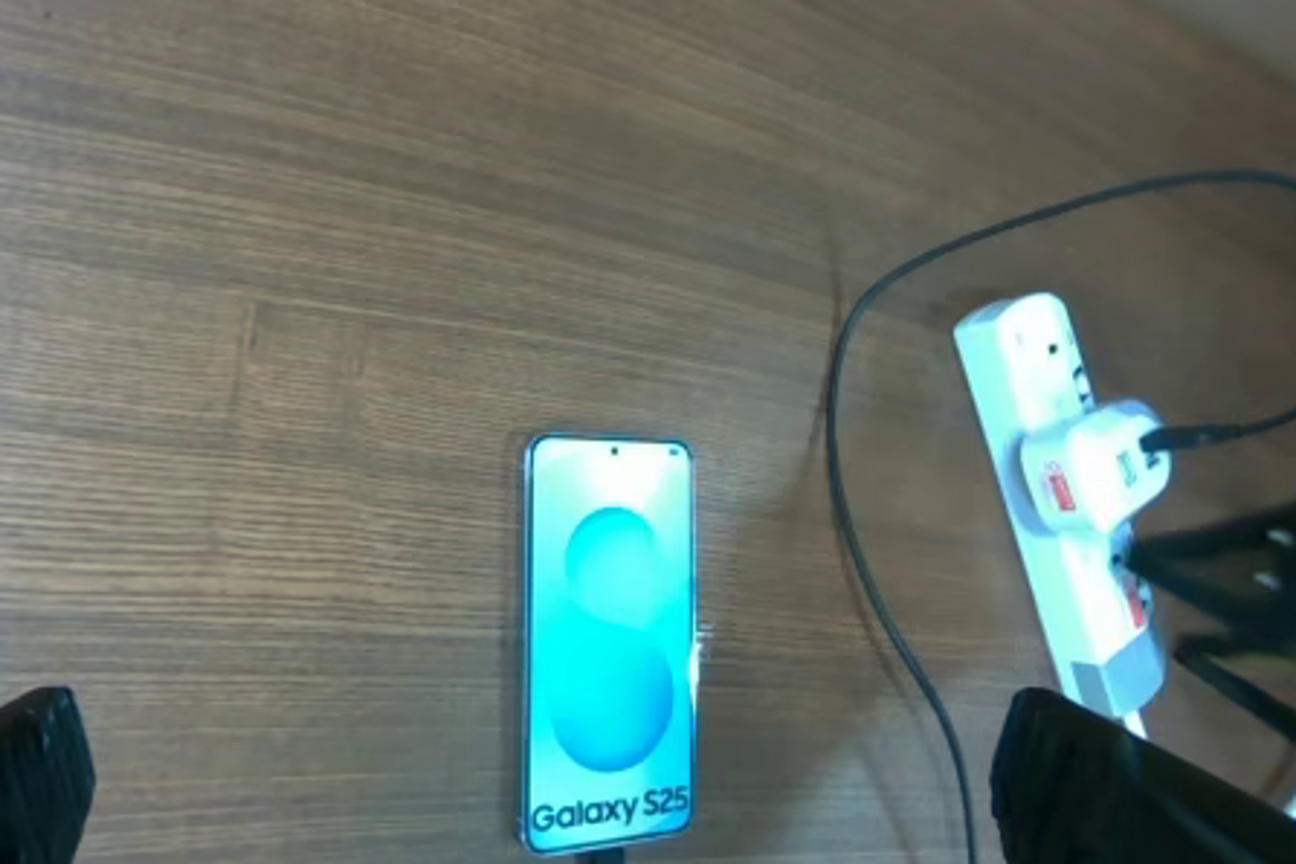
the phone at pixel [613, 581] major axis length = 5.7 in
